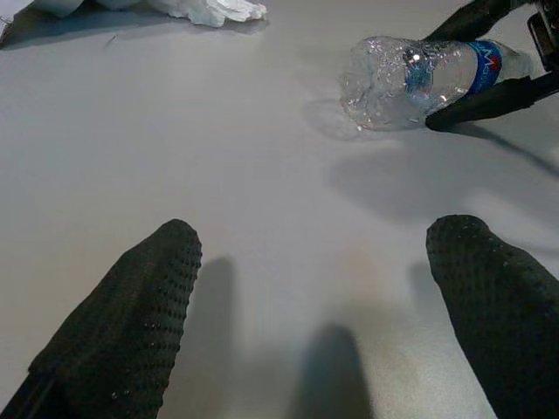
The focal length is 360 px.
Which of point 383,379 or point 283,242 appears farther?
point 283,242

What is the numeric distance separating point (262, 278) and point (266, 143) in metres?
0.083

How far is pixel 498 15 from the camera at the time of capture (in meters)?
0.218

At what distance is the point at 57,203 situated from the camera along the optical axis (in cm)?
13.8

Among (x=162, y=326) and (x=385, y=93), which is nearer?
(x=162, y=326)

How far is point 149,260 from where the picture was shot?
2.92 inches

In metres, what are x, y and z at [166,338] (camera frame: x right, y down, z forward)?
(-0.024, 0.027, 0.074)

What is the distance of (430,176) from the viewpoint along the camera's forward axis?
0.625 feet

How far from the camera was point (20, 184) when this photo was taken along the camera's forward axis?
142 millimetres

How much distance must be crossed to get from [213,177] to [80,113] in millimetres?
82

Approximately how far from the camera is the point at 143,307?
6.5 cm

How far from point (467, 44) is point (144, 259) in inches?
8.88

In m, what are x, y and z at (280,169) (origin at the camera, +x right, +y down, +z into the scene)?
(-0.001, -0.019, 0.174)

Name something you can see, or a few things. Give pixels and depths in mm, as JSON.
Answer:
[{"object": "bottle", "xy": [419, 78], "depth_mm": 201}]

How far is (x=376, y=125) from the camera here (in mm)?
217

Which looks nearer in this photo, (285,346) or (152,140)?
(285,346)

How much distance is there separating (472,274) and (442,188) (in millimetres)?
115

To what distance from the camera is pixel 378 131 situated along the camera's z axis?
0.217 metres
